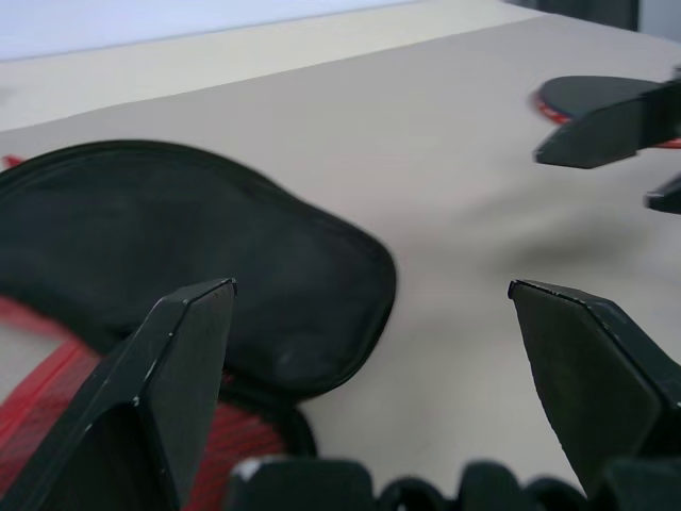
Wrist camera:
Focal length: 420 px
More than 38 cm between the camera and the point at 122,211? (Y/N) N.
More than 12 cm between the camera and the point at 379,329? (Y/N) Y.
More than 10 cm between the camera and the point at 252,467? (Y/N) N.
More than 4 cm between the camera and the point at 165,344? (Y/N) Y.
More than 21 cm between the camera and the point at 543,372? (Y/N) N.
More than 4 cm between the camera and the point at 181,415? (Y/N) Y.
